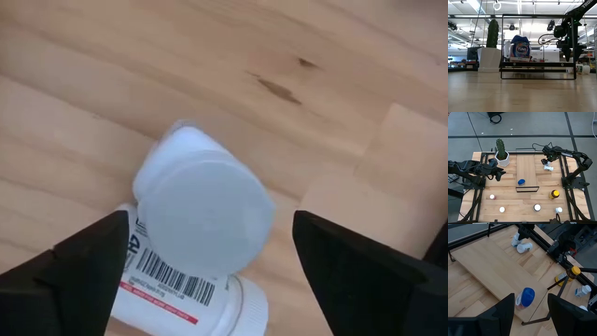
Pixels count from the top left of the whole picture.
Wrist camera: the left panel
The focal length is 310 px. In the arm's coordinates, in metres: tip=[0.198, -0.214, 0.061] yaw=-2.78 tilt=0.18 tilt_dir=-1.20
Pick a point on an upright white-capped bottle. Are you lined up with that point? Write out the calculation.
Upright white-capped bottle: pixel (202, 207)
Spot straight below the gripper: (215, 222)
Gap right in the picture ≈ -0.005 m
Gap up in the picture ≈ 0.008 m
Picture right, in the arm's axes = (cos(yaw), sin(yaw)) = (cos(-2.78), sin(-2.78)) = (-0.935, -0.354)
Picture up, in the arm's axes = (-sin(yaw), cos(yaw)) = (0.354, -0.935)
Move = gap right × picture right + gap up × picture up = -0.005 × (-0.935, -0.354) + 0.008 × (0.354, -0.935) = (0.008, -0.006) m
Goal = tip + move = (0.198, -0.214) + (0.008, -0.006) = (0.206, -0.220) m
Distance to move = √(0.008² + (-0.006)²) = 0.010 m
Lined up (within 0.02 m)? 0.010 < 0.02, so yes
